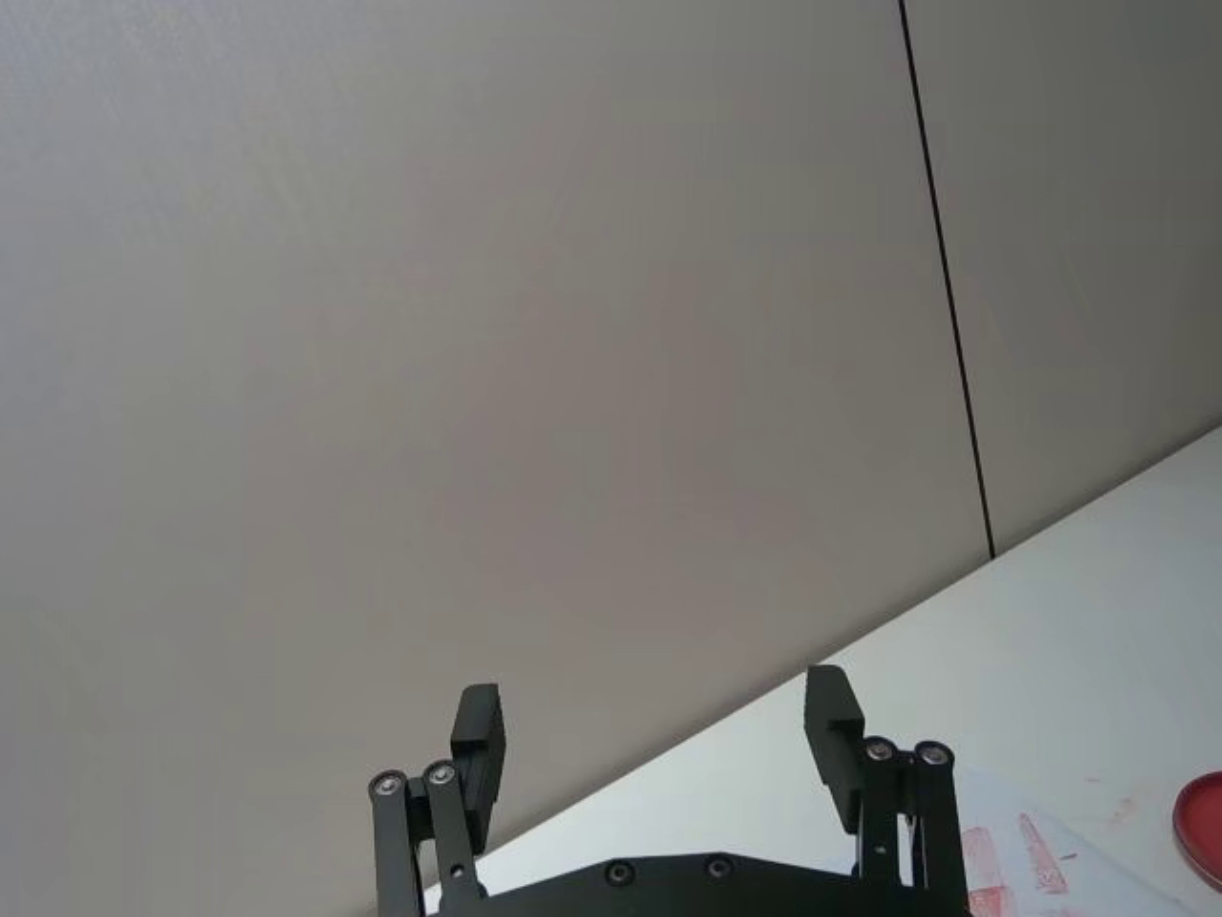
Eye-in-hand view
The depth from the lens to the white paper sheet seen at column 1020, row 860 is 290 mm.
